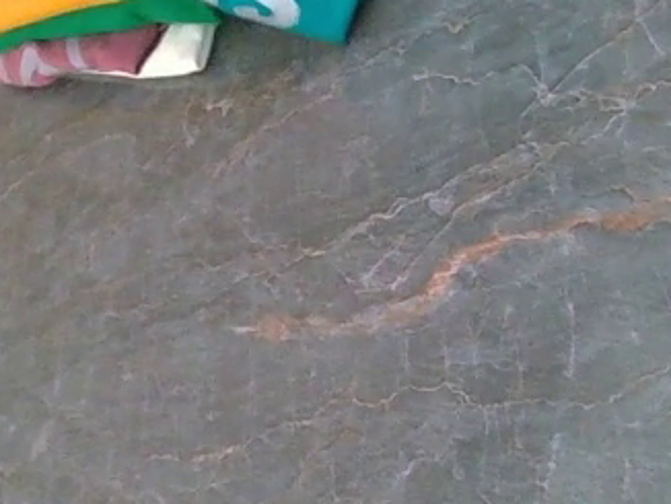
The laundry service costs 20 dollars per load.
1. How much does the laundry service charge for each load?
20 dollars
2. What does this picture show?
A grey stone-look surface with pale and rusty veins has some colourful fabric items at its top left edge.
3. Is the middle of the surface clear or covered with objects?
The middle of the surface is clear.
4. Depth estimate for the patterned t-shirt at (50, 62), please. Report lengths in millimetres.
467 millimetres
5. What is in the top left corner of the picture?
It is a bunch of colourful fabric items.
